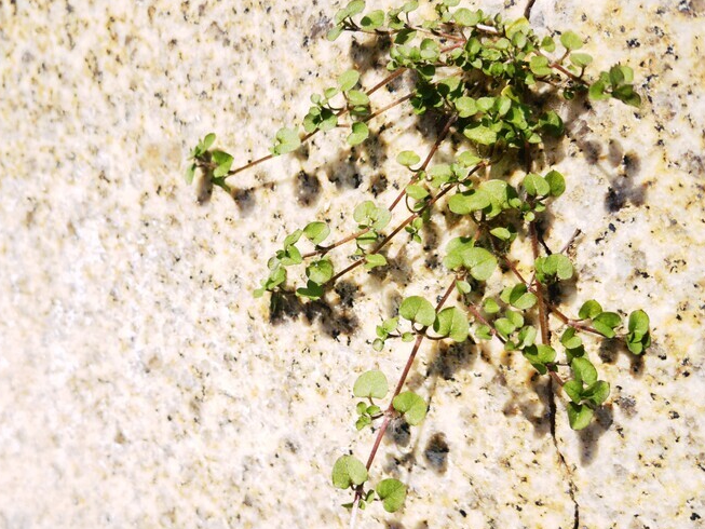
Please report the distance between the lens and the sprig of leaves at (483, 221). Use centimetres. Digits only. 24.6
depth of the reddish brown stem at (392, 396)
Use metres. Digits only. 0.259
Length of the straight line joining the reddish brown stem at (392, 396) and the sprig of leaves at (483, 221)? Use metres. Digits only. 0.050
